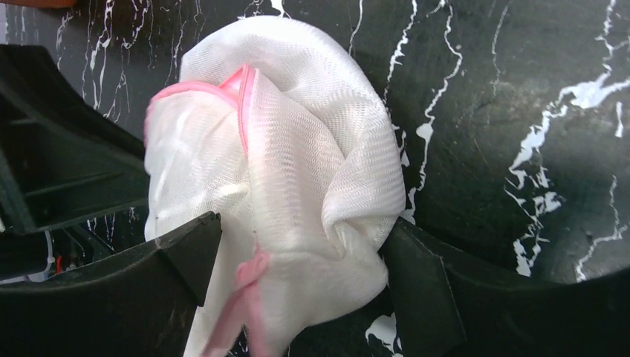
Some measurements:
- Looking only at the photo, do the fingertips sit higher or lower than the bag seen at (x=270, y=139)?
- The fingertips are lower in the photo.
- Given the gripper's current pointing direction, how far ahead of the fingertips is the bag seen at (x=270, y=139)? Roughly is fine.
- Only counting the approach direction, the bag seen at (x=270, y=139) is forward of the fingertip plane by 1 centimeter.
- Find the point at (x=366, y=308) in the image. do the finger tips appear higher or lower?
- The finger tips are higher in the image.
